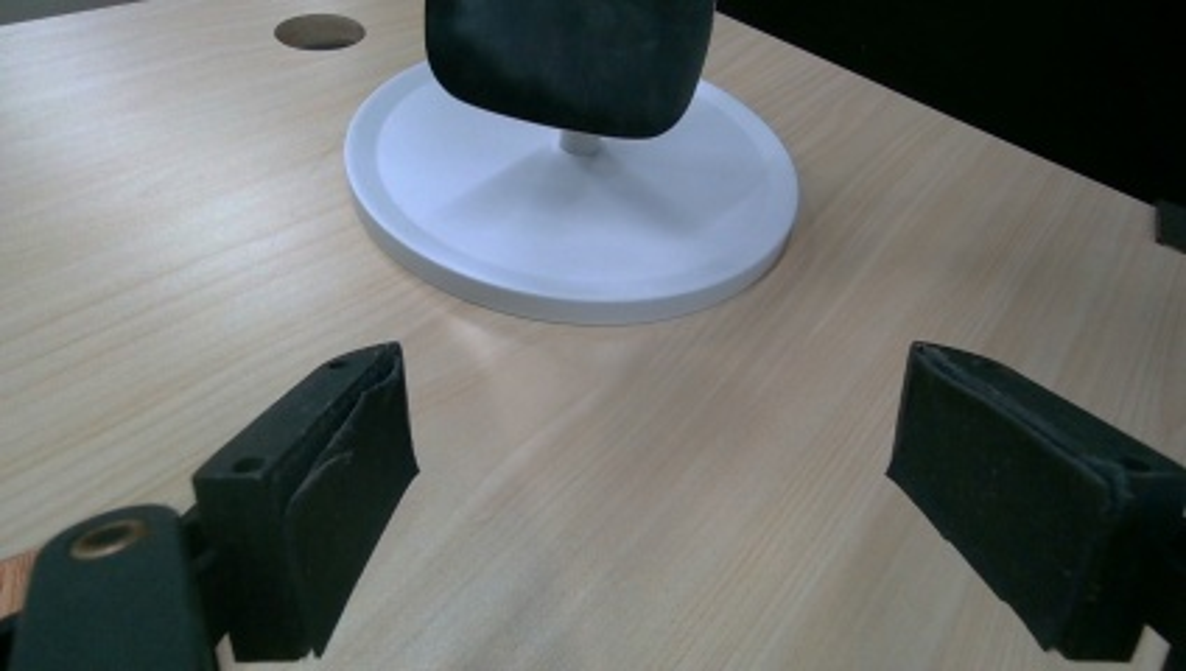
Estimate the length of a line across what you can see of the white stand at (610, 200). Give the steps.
Actual span ≈ 18.8 cm
Opposite edges: (354, 185), (795, 212)
Apparent span = √((795 - 354)² + (212 - 185)²) = 442 px
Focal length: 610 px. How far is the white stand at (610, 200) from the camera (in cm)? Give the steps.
Depth = focal length · actual span / apparent span = 610 · 18.8 / 442 = 25.9 cm
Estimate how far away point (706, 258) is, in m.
0.242
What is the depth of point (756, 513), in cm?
18.4
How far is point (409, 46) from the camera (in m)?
0.355
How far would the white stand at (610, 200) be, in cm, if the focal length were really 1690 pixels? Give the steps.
Depth = focal length · actual span / apparent span = 1690 · 18.8 / 442 = 71.9 cm
